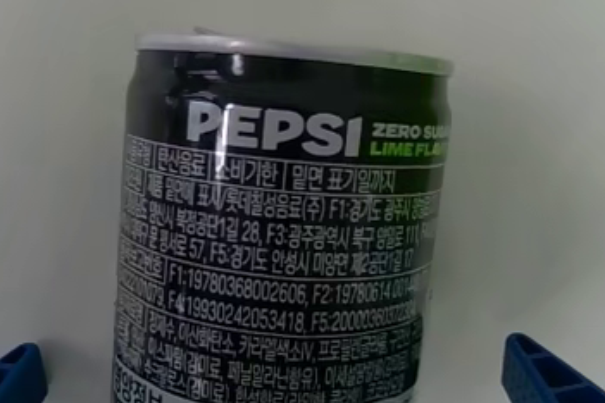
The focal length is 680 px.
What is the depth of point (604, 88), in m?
0.156
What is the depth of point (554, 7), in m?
0.153
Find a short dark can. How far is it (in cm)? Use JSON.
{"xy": [283, 355], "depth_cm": 9.3}
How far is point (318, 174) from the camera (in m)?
0.090
